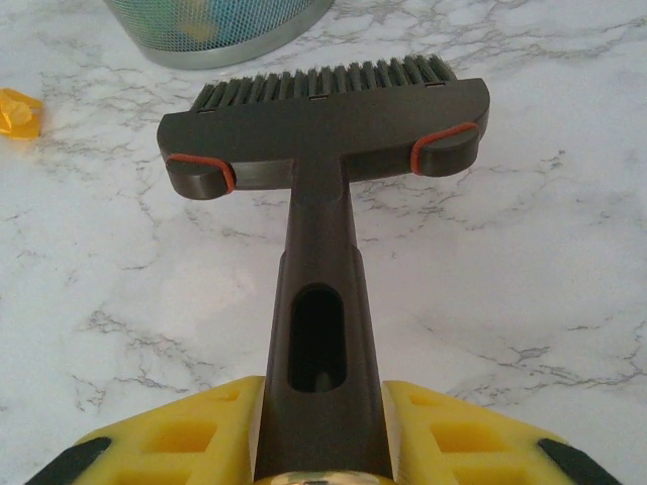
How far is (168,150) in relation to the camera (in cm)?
15.8

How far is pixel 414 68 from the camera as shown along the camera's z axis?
20.3 cm

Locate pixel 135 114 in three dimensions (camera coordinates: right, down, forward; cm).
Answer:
(-15.8, -11.1, 33.3)

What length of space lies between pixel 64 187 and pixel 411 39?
11.66 inches

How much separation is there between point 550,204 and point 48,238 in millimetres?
334

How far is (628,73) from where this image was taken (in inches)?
10.14

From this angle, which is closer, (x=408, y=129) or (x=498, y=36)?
(x=408, y=129)

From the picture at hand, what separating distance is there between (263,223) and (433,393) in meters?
0.19

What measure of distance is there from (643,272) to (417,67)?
6.09 inches

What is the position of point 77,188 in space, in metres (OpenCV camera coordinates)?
(-0.189, -0.044, 0.304)

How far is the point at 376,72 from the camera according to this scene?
20.8 cm

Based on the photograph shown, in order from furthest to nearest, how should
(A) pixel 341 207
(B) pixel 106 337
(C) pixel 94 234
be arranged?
(C) pixel 94 234 > (B) pixel 106 337 > (A) pixel 341 207

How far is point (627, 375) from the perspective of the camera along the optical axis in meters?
0.18

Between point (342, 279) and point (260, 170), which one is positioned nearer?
point (342, 279)

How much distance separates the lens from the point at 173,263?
0.835 feet

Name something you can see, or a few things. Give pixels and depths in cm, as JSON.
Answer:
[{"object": "orange scrap", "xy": [19, 114], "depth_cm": 32.7}, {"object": "dark-bristled brush", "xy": [324, 131], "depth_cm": 15.5}]

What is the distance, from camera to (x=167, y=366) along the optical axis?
0.22 meters

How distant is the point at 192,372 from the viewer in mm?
218
